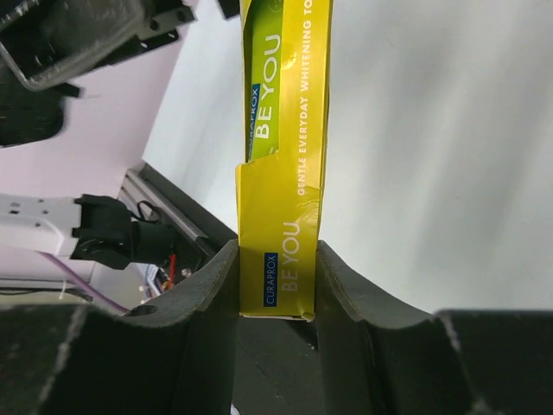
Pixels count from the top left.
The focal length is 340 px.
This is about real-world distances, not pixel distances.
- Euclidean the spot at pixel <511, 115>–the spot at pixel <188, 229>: 42 cm
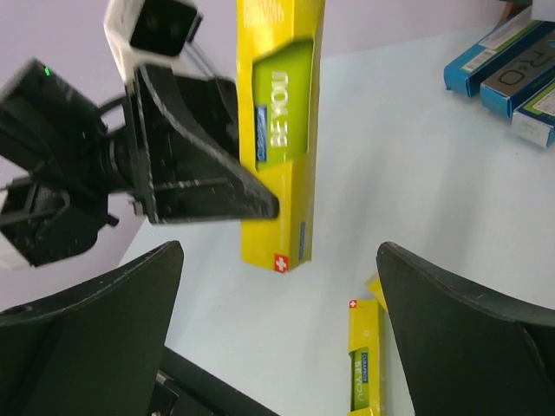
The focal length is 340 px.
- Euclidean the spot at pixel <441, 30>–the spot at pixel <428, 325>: 68 cm
